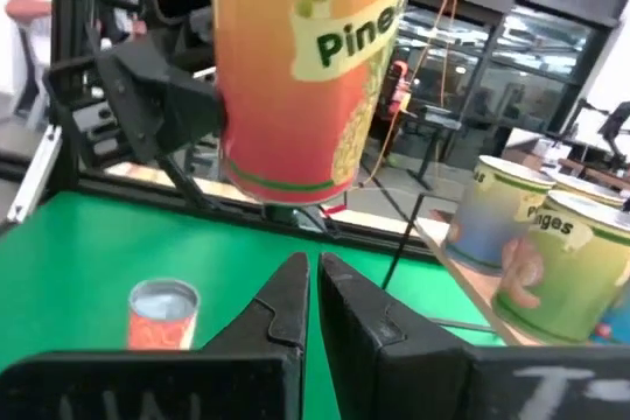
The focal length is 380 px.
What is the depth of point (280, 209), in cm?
68.6
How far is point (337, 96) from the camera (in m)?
0.126
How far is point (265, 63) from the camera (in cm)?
12.3
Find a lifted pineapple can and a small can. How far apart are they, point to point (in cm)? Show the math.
Lifted pineapple can: at (299, 95), depth ≈ 12.5 cm
Small can: at (162, 314), depth ≈ 34.8 cm
Offset in the image plane ≈ 17.7 cm
Depth offset = 34.8 - 12.5 = 22.3 cm
Straight-line distance = √(offset in the image plane² + depth offset²) = √(17.7² + 22.3²) = 28.5 cm
